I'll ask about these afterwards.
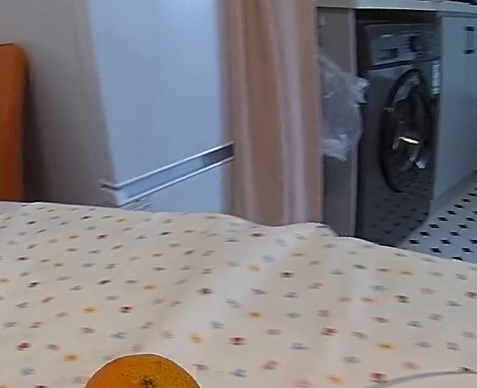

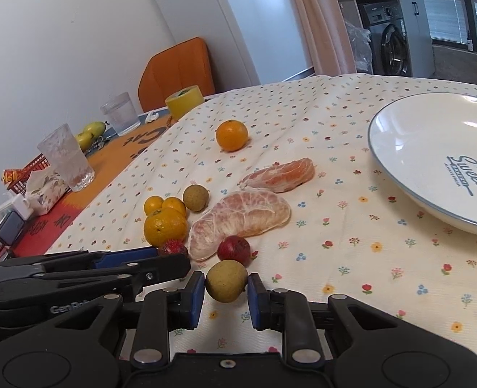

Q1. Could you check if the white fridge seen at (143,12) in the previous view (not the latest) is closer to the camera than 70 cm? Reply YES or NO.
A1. NO.

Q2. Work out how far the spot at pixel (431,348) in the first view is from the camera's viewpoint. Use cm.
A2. Around 29.6 cm.

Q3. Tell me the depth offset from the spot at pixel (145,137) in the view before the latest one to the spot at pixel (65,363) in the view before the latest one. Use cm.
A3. Around -71.9 cm.

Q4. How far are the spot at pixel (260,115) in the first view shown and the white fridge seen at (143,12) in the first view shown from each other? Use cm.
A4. Around 36.3 cm.

